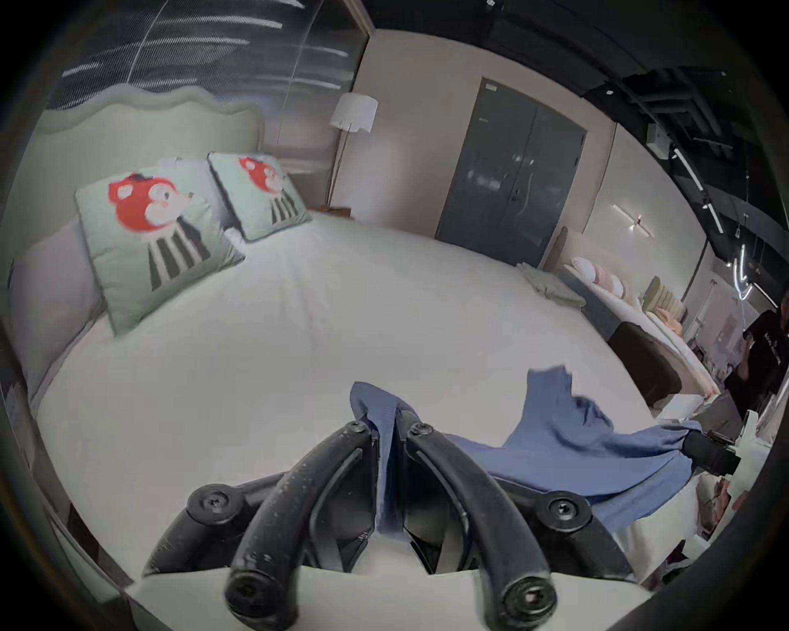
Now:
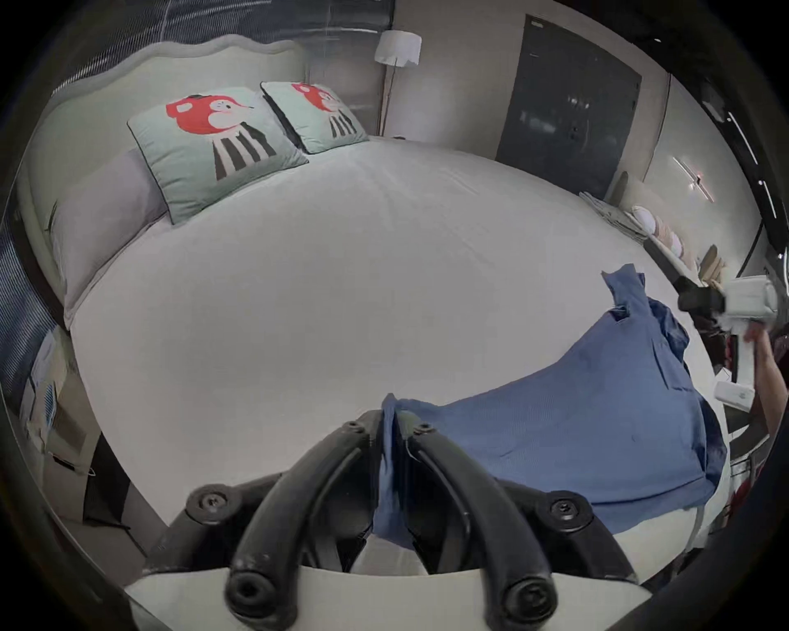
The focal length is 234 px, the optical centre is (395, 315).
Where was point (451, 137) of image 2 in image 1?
[397, 204]
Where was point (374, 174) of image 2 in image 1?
[304, 286]
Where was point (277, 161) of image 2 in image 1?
[211, 263]
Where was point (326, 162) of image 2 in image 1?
[261, 259]
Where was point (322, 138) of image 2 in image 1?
[262, 225]
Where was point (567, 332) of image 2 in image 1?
hidden
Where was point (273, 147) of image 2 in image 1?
[207, 247]
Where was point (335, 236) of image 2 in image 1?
[258, 392]
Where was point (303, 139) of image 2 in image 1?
[243, 226]
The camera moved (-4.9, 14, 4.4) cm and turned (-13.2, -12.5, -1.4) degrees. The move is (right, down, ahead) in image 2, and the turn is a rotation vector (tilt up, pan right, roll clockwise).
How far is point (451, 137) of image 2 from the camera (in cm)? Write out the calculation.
Match in image 1: (397, 204)
Lens distortion: too large to triangulate
Depth by eye ≈ 203.4 cm
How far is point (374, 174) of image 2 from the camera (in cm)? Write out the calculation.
Match in image 1: (304, 286)
Lens distortion: too large to triangulate
Depth by eye ≈ 49.8 cm
